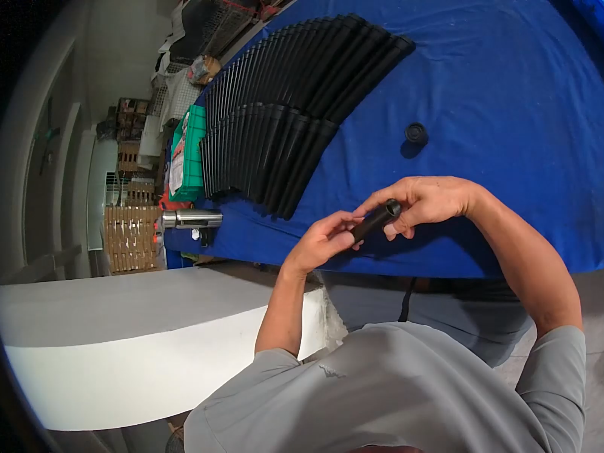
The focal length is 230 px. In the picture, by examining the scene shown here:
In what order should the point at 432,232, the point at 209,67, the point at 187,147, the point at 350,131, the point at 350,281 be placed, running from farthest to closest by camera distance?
the point at 209,67 > the point at 187,147 > the point at 350,281 > the point at 350,131 > the point at 432,232

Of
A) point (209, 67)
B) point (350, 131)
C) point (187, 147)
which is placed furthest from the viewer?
point (209, 67)

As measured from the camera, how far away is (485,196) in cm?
21.5

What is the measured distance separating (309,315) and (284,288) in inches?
39.67

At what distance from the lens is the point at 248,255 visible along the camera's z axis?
70.4 cm

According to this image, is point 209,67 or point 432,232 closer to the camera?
point 432,232

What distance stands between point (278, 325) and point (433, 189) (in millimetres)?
344

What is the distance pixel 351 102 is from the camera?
0.42 meters

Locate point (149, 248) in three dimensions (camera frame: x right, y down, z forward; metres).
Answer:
(-2.837, 0.380, 3.579)

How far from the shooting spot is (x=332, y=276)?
622 millimetres

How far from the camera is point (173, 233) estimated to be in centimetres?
148.1

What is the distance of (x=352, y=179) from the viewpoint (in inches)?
17.14

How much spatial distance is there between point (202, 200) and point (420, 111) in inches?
40.23

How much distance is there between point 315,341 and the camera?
129.8 centimetres

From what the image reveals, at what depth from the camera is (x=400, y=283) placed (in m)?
0.51

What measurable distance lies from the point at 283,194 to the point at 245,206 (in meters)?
0.21

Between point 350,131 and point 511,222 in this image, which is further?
point 350,131

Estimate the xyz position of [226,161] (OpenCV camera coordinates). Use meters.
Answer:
(-0.248, -0.205, 0.694)

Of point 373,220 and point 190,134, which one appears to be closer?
point 373,220

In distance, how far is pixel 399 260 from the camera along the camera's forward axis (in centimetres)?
37.6

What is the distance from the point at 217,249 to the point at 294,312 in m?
0.61

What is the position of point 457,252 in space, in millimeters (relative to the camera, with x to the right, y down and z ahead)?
(236, 39, 294)

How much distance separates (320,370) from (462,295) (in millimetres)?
323
